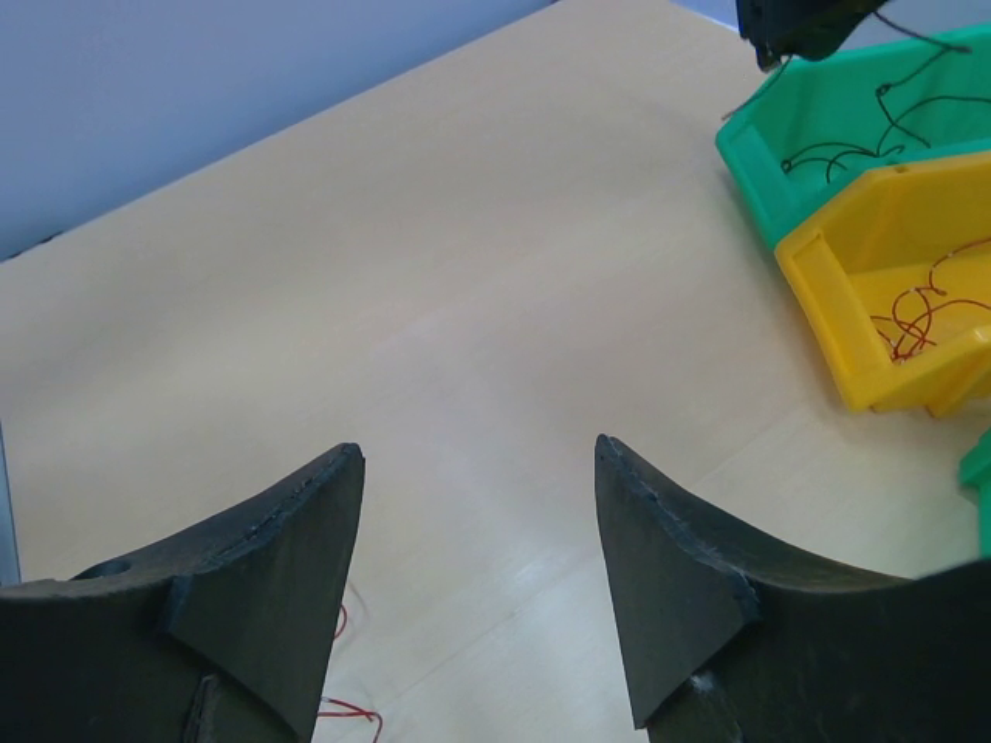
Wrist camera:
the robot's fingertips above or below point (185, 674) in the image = above
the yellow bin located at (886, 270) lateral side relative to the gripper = right
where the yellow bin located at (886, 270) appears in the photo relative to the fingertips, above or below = above
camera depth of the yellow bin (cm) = 38.5
